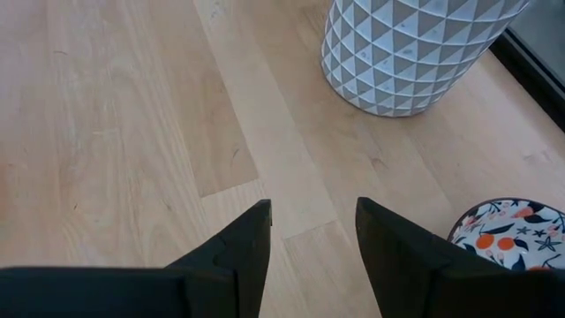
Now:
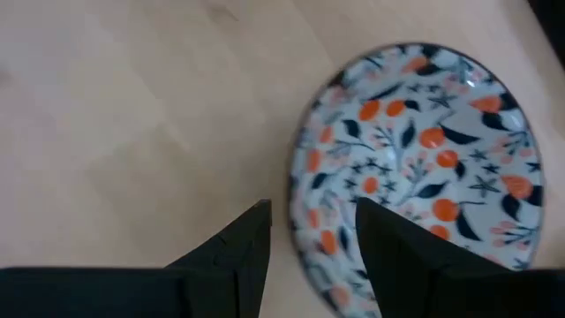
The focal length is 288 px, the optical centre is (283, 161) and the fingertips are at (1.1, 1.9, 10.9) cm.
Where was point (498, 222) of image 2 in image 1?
out of view
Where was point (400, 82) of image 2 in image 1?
[511, 224]
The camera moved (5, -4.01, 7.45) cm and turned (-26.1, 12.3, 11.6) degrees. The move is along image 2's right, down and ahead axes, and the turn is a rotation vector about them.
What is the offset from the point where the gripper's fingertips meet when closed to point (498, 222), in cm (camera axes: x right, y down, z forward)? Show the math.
Same point in image 1: out of view, so can't triangulate
Depth by eye: about 13.8 cm
Right of the camera = (x - centre x) * depth / focal length = (498 - 283) * 13.8 / 288 = 10.3 cm
Down from the camera = (y - centre y) * depth / focal length = (222 - 161) * 13.8 / 288 = 2.9 cm
From the fingertips = (right, down, depth) - fingertips = (10.3, 2.9, 13.8) - (1.1, 1.9, 10.9) = (9.2, 1.0, 2.9) cm
Would the fingertips close on that exact spot? no
